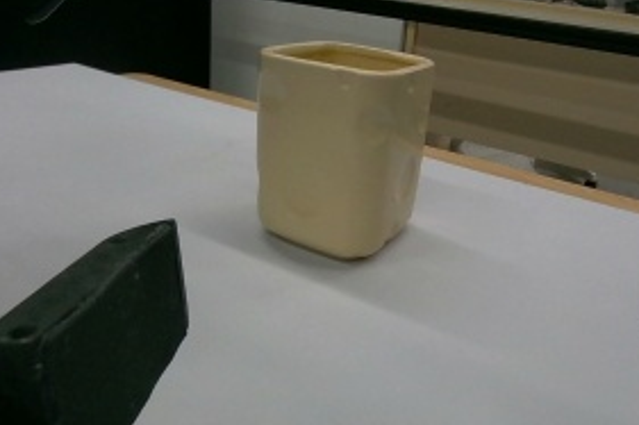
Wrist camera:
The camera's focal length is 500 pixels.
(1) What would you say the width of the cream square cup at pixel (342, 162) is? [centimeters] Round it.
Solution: Something like 9 centimeters.
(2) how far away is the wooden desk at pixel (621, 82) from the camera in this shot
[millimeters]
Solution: Roughly 1290 millimeters from the viewpoint.
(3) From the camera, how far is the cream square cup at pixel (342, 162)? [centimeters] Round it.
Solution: The depth is 25 centimeters.
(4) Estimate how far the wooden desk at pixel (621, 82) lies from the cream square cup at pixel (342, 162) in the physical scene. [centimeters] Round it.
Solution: Around 127 centimeters.
